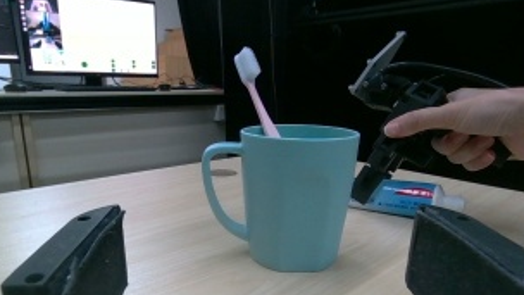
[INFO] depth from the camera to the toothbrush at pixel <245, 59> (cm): 31.2
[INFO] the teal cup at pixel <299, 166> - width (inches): 4.3
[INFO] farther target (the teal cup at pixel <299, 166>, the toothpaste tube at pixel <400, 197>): toothpaste tube
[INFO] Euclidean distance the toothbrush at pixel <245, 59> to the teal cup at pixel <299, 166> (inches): 4.8
